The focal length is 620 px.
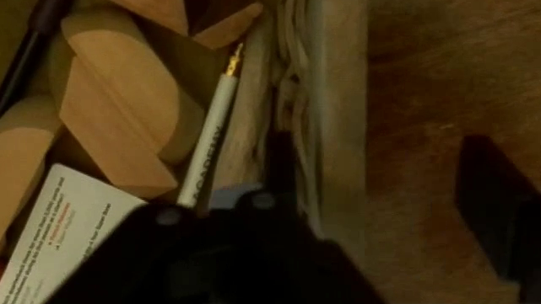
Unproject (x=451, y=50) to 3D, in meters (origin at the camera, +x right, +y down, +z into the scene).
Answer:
(0.077, -0.044, 0.261)

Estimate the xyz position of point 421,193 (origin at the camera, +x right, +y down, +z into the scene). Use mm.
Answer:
(66, 18, 274)

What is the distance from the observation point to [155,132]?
0.737 ft

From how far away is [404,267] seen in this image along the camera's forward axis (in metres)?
0.28

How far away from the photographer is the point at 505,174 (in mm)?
142

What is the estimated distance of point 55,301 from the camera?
97 mm

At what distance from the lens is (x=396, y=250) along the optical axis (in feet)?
0.92

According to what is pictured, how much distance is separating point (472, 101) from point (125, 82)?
145 millimetres

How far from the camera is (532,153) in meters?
0.27

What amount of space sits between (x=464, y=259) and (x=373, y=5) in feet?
0.39

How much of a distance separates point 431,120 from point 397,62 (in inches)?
1.15

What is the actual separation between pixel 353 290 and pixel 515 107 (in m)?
0.20

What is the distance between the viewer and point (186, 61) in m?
0.24

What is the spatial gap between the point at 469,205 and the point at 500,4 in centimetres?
12.8

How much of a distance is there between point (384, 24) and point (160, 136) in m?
0.11

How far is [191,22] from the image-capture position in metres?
0.22

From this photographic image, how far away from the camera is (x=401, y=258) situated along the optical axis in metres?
0.28

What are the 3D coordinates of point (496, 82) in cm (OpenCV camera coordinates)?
(9.5, -3.0, 26.1)
